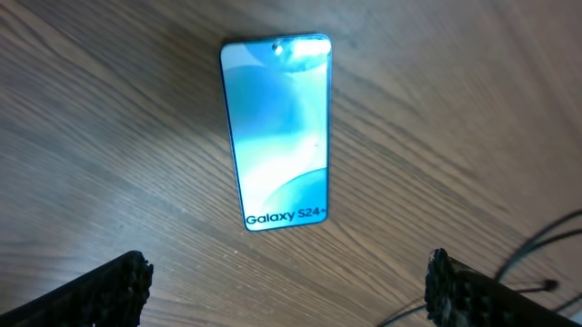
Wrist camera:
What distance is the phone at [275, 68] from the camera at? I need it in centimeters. 20.1 centimeters
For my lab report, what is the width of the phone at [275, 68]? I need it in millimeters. 75 millimeters
